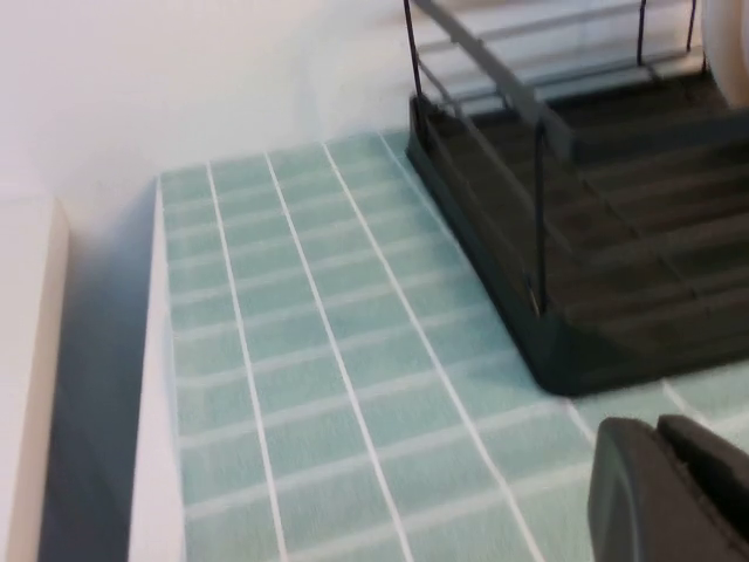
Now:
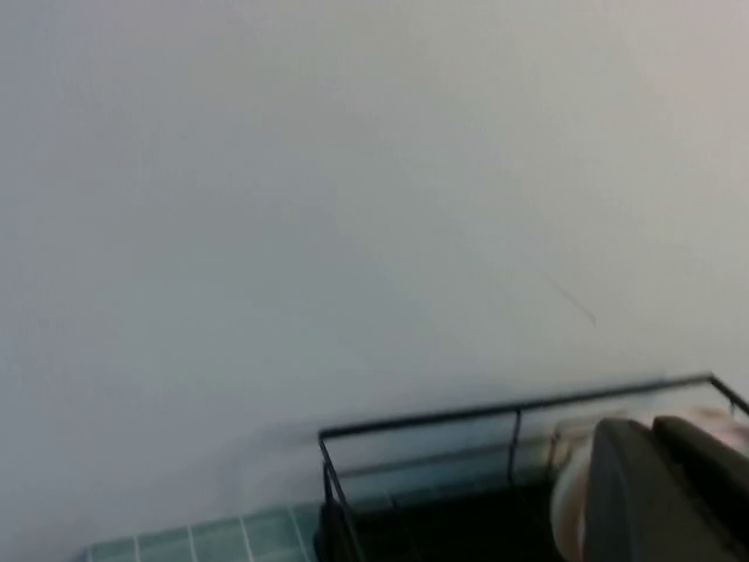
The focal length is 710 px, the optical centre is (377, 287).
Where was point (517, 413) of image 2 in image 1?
out of view
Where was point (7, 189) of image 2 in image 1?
out of view
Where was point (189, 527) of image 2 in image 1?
[265, 153]
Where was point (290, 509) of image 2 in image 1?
[376, 130]
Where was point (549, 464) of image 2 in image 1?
[688, 47]
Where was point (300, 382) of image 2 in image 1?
out of view
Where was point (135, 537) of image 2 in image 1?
[207, 163]
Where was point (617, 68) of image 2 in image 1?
out of view
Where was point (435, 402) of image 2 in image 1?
out of view
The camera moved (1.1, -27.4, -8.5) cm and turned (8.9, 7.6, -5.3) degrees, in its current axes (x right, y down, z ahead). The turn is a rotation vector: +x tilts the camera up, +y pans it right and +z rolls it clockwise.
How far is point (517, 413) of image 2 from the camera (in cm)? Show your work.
Same point in image 1: out of view, so can't triangulate
Estimated depth ≈ 72.3 cm
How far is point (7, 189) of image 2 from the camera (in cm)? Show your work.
Same point in image 1: out of view, so can't triangulate
Estimated depth ≈ 50.6 cm
